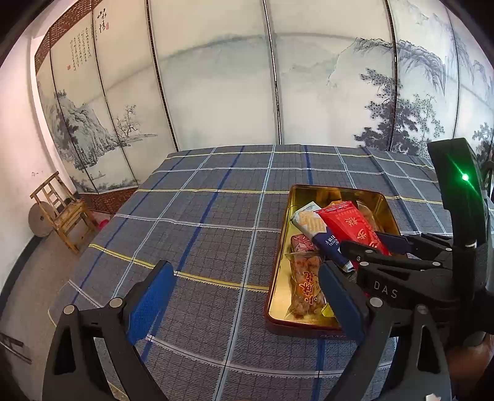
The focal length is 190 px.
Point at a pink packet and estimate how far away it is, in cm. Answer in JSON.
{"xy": [300, 242], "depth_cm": 25.4}
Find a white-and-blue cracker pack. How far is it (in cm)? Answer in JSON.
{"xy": [310, 221], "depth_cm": 26.1}
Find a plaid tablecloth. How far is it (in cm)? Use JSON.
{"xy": [200, 222], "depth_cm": 35.2}
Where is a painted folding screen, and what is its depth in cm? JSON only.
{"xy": [216, 77], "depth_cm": 61.6}
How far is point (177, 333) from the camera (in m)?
0.192
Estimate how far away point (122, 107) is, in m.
0.790
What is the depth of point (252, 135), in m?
0.759
